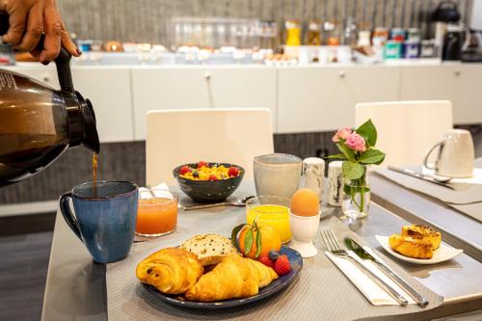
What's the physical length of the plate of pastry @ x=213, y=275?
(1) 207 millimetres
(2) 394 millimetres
1
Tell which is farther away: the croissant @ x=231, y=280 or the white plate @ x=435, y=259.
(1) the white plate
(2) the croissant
1
